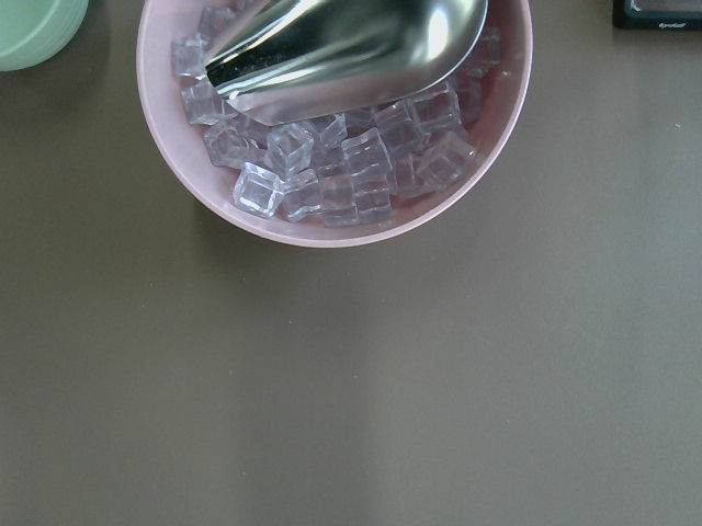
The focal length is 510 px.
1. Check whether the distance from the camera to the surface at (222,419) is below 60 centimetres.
Yep
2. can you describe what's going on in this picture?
a pink bowl full of clear ice-like cubes sits at the top of a plain grey-brown surface, with a shiny metal scoop lying on the cubes. part of a pale green round item shows in the top left corner, and the edge of a black object shows in the top right. the rest of the surface is mostly empty.
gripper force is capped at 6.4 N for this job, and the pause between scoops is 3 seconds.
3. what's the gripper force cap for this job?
the gripper force is capped at 6.4 N.
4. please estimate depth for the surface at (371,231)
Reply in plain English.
From the lens, the surface at (371,231) is about 26.3 centimetres away.
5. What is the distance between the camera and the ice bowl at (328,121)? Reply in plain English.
The distance from the camera to the ice bowl at (328,121) comes out to 29.1 centimetres.
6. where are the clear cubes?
they're in the pink bowl, under the metal scoop.
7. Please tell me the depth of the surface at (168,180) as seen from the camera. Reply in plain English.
The picture puts the surface at (168,180) at a depth of 35.6 centimetres.
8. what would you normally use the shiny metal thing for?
it's a scoop, normally used for picking up and moving loose stuff like ice.
